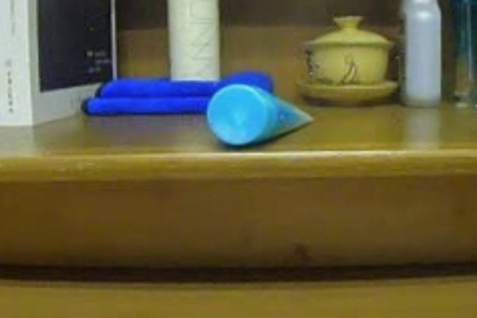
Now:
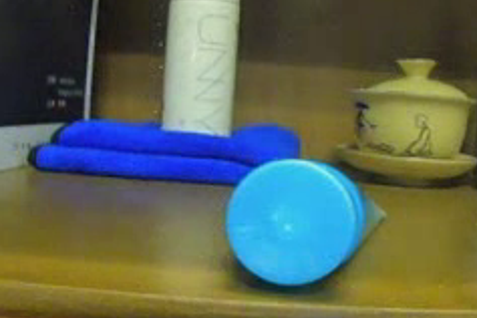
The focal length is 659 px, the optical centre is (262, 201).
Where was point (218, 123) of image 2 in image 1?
[210, 73]
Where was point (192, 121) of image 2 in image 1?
[192, 73]
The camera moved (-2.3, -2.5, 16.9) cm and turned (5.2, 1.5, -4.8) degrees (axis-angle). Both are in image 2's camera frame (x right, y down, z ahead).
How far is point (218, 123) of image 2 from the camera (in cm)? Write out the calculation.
In image 1: (210, 73)
Lens distortion: too large to triangulate
Depth by eye ≈ 39.0 cm
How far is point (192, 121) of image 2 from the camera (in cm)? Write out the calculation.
In image 1: (192, 73)
Lens distortion: too large to triangulate
Depth by eye ≈ 38.4 cm
